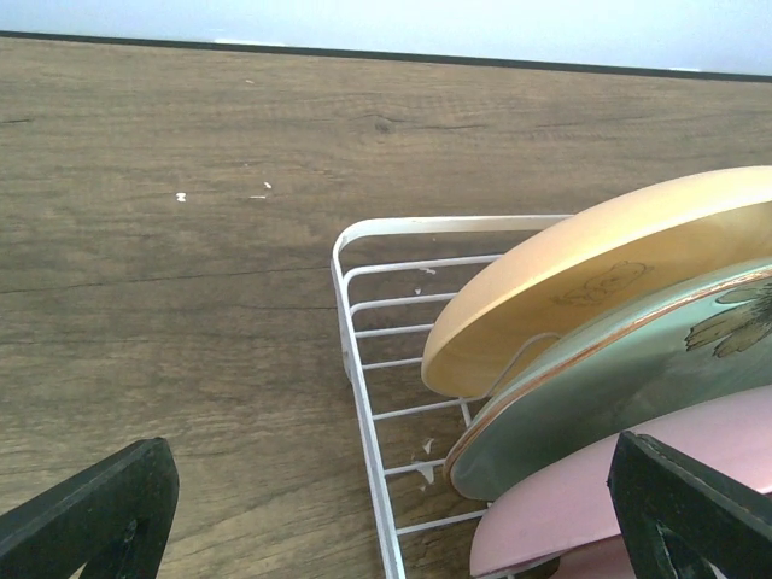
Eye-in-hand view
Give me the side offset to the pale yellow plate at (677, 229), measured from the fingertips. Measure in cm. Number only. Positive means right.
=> +8.6
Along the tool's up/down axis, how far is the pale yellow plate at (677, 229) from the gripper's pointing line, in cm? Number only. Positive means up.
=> +3.0
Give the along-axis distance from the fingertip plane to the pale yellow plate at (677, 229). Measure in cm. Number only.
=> 6.5
